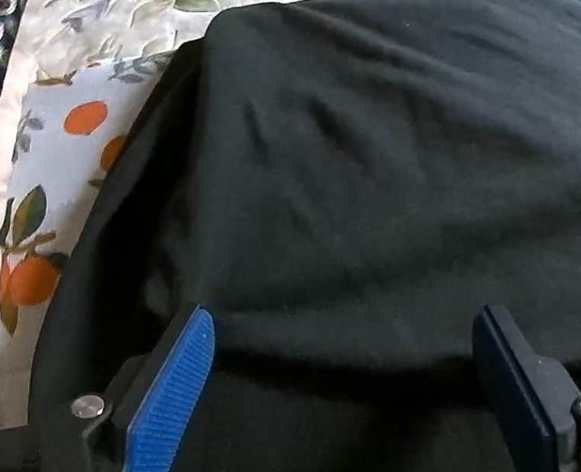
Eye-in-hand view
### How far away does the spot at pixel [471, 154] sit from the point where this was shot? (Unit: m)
0.150 meters

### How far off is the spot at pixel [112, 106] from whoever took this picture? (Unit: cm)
18.1 centimeters

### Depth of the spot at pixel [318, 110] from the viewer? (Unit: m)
0.162 meters

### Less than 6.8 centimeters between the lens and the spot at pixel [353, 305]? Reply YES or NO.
NO

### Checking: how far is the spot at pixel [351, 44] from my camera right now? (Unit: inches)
7.1 inches

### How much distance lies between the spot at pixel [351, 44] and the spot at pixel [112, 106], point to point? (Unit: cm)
10.2 centimeters

